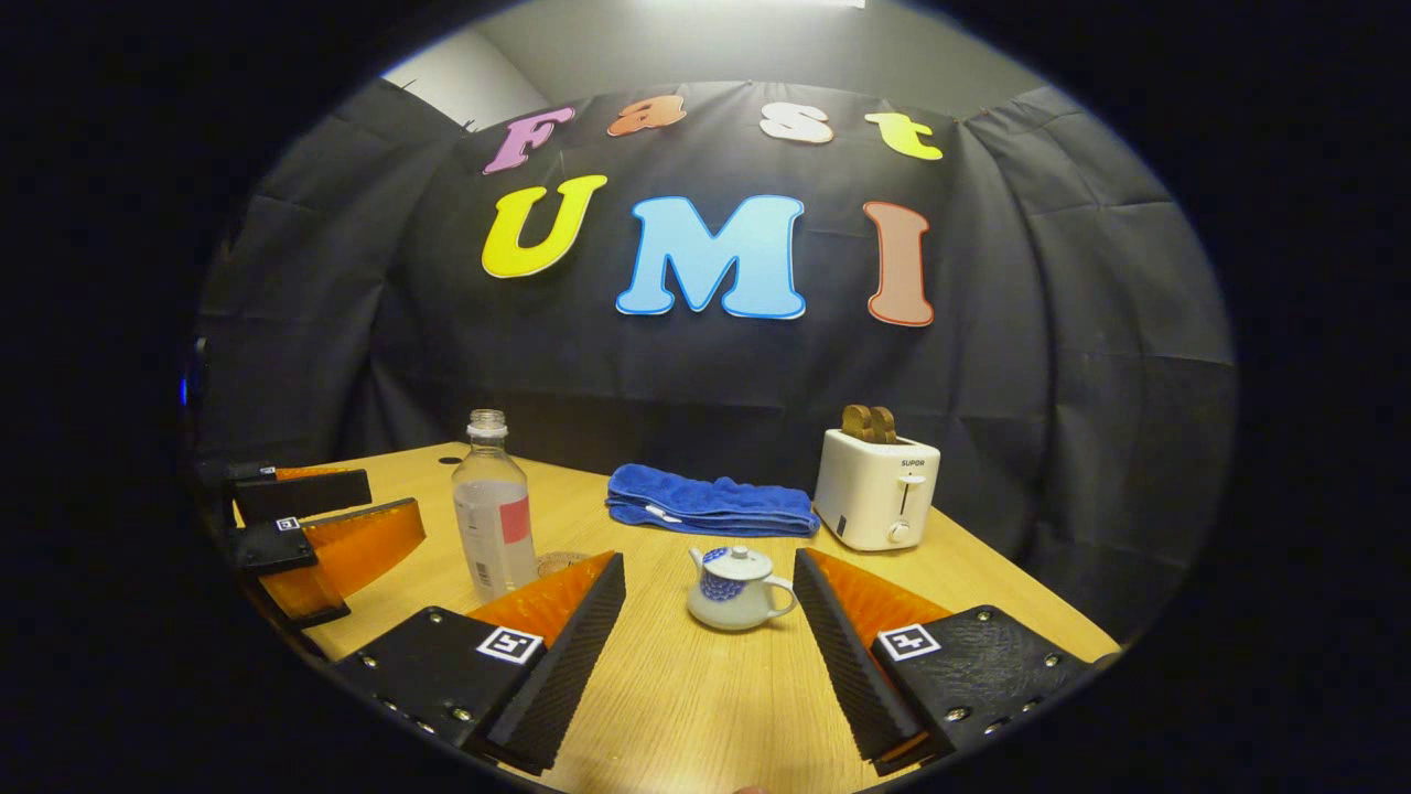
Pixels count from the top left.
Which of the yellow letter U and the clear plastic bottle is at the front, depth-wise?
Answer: the clear plastic bottle
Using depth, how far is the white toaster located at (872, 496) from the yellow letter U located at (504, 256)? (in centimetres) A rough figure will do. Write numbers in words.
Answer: eighty-seven centimetres
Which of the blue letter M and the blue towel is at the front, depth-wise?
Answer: the blue towel
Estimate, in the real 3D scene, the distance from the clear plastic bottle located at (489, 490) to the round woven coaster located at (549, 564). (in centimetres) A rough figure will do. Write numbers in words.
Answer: eighteen centimetres
